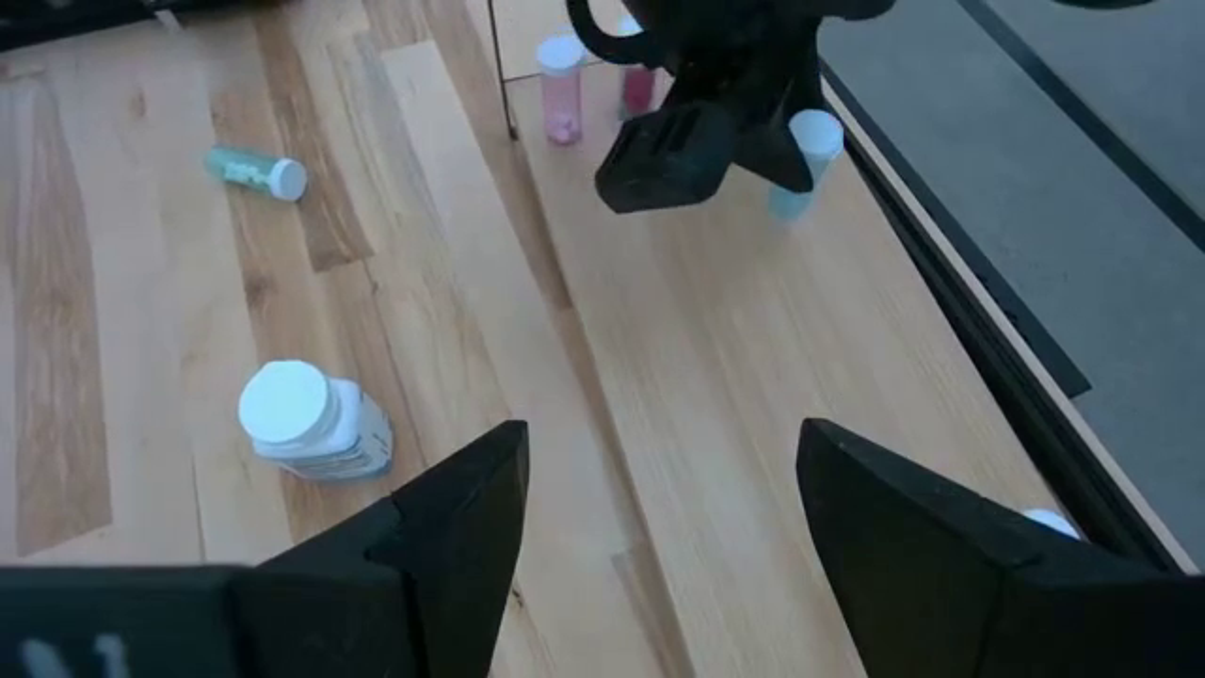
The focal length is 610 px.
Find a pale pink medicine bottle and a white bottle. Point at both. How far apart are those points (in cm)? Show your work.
Pale pink medicine bottle: at (562, 49), depth ≈ 34.3 cm
White bottle: at (315, 424), depth ≈ 26.9 cm
Offset in the image plane ≈ 22.5 cm
Depth offset = 34.3 − 26.9 = 7.4 cm
Distance = √(offset in the image plane² + depth offset²) = √(22.5² + 7.4²) = 23.7 cm
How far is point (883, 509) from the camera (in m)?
0.077
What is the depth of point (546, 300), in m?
0.392
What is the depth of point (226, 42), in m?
0.482
